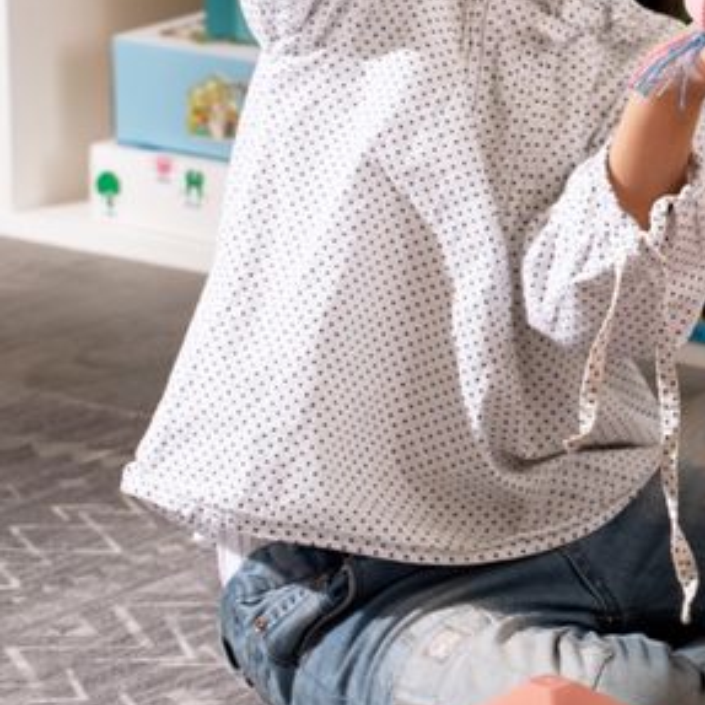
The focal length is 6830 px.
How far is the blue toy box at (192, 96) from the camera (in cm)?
433.4
